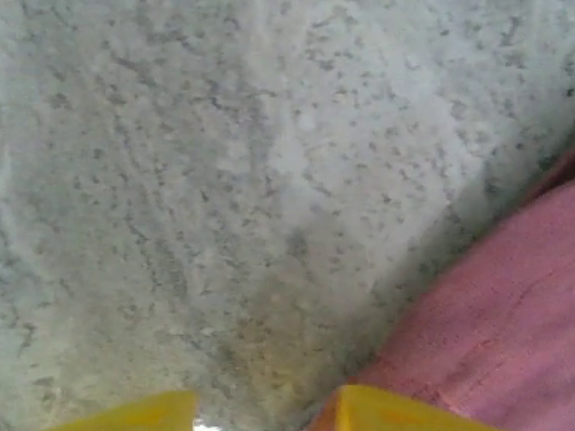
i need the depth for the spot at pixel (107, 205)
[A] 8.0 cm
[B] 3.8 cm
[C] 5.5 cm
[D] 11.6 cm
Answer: A
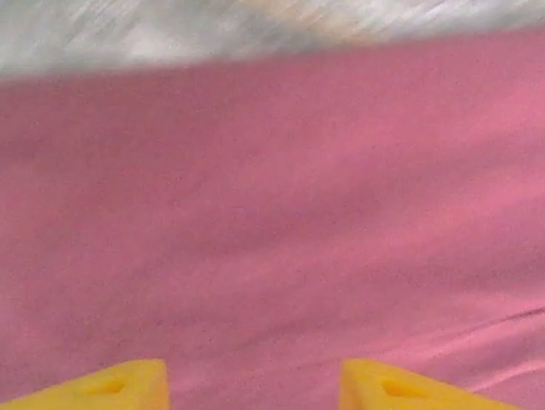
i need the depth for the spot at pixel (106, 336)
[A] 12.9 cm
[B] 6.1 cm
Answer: A
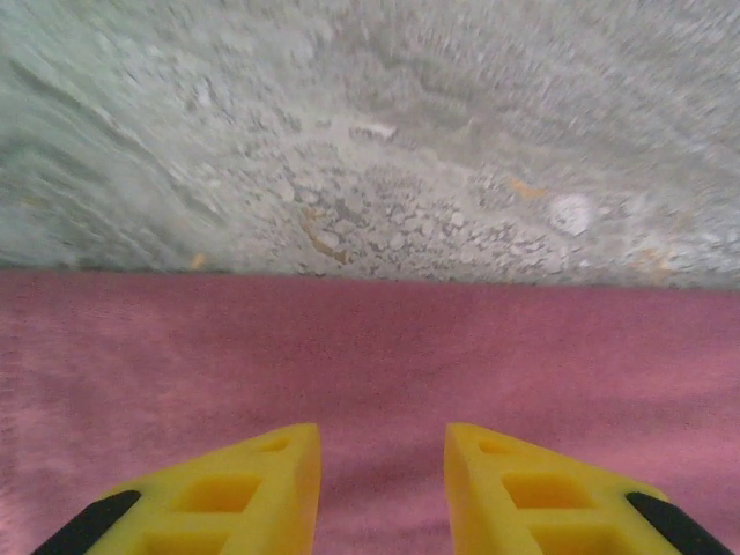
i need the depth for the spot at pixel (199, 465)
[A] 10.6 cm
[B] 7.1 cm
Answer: B
